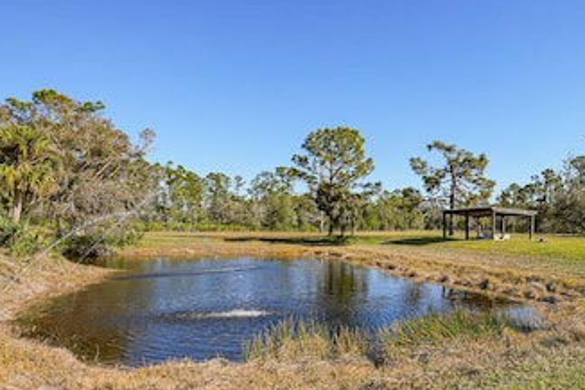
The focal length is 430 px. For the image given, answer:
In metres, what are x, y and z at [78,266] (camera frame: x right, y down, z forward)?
(-10.74, 3.90, 24.33)

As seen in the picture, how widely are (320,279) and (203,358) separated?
544 inches

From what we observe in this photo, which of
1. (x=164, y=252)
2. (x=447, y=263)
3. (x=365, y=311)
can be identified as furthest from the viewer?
(x=164, y=252)

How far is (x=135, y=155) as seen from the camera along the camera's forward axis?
36.1m

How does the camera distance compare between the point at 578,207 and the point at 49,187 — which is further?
the point at 578,207

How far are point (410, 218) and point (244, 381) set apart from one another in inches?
2846

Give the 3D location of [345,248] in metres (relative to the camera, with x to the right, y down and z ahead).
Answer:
(4.93, 4.86, 37.33)

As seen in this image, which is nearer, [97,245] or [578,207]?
[97,245]

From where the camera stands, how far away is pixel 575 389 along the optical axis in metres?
4.72

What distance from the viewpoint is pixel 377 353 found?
28.7ft

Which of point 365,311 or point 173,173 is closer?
point 365,311

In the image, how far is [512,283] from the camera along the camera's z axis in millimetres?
17007

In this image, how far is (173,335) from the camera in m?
11.6

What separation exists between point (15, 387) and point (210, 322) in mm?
7130

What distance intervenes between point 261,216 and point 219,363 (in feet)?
210

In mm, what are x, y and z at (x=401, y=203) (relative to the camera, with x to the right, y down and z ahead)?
(19259, 1821, 72806)

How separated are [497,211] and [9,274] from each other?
103 feet

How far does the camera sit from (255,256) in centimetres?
3510

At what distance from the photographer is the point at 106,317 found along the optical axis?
13925 mm

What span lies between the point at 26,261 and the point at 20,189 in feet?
24.1

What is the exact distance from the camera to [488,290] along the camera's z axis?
16915mm

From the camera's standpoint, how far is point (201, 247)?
40.2 metres

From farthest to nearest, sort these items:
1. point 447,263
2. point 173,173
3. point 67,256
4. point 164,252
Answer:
point 173,173 → point 164,252 → point 67,256 → point 447,263
